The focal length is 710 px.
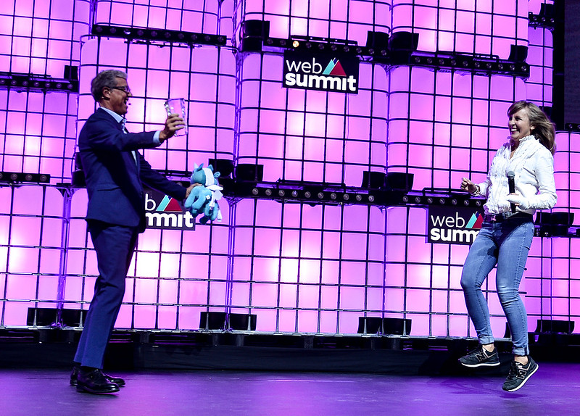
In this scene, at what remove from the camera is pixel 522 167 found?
11.3 feet

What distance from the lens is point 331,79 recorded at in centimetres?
450

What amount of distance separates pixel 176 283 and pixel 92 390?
137 centimetres

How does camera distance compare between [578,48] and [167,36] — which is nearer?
[167,36]

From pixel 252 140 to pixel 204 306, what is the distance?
1.06m

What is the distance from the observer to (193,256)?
4.31 metres

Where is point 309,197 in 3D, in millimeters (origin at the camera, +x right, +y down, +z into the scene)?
(121, -64, 4328)

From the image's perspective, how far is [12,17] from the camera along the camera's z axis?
4.86 metres

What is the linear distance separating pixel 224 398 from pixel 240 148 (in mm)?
1905

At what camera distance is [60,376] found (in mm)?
3570

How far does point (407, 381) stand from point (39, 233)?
2.44m

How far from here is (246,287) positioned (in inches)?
171

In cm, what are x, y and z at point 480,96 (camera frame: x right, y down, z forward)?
(127, -74, 474)

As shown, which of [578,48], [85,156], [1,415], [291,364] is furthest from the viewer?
[578,48]

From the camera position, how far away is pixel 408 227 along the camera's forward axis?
14.9 ft

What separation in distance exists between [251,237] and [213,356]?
2.45ft

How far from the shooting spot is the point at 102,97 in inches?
129

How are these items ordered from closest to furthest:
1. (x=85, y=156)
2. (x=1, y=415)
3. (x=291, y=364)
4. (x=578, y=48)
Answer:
(x=1, y=415), (x=85, y=156), (x=291, y=364), (x=578, y=48)

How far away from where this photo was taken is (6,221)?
4.48m

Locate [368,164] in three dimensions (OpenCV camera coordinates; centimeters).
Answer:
(50, -28, 457)

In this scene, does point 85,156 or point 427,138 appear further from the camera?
point 427,138

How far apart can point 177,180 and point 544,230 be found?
305 centimetres

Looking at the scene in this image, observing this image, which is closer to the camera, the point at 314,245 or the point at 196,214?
the point at 196,214
